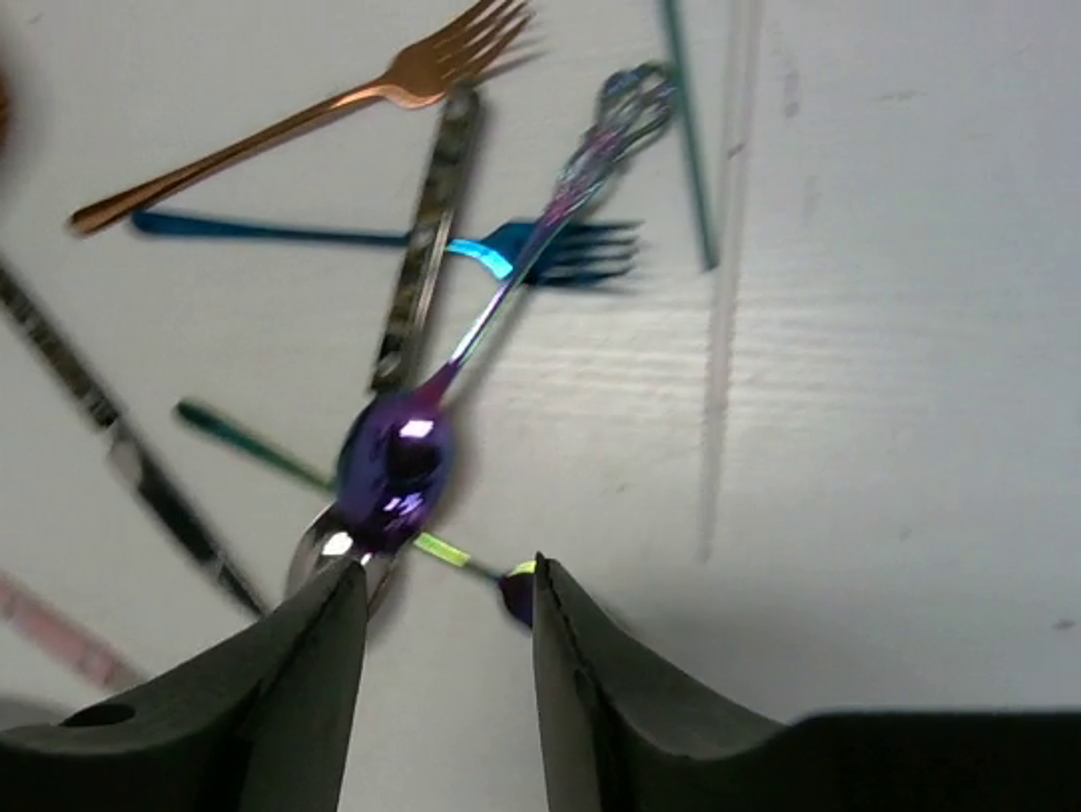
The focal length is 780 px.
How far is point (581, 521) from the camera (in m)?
0.28
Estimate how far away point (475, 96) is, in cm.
27.5
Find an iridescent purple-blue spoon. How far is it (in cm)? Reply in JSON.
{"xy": [397, 447], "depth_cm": 27.3}
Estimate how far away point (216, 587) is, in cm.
31.9
